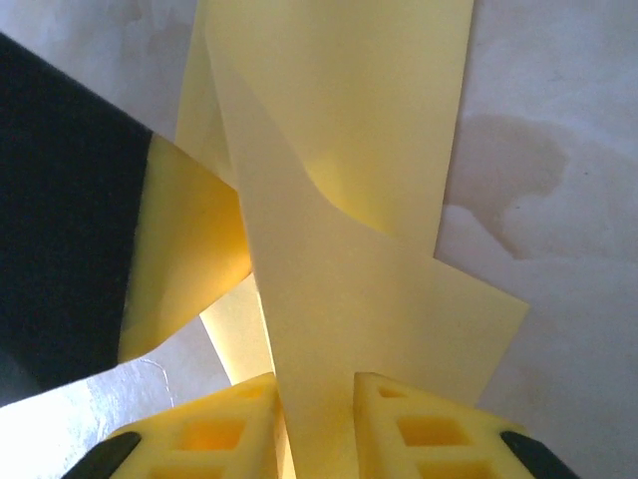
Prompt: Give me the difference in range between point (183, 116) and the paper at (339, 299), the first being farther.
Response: 1.6 in

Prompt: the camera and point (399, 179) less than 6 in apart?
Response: Yes

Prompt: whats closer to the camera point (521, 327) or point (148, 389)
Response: Point (521, 327)

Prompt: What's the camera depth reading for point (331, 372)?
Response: 3.7 in

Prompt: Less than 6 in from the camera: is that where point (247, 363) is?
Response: Yes

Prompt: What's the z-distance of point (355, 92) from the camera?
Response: 4.1 in

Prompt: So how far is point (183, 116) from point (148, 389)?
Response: 3.9 in

